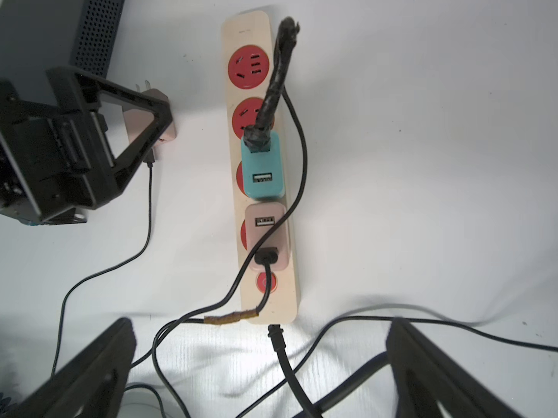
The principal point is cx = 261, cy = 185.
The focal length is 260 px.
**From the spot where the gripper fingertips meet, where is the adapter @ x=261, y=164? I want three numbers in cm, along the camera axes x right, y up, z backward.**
(0.1, 6.2, -7.3)

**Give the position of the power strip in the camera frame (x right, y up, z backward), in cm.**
(-1.2, 12.7, -23.3)

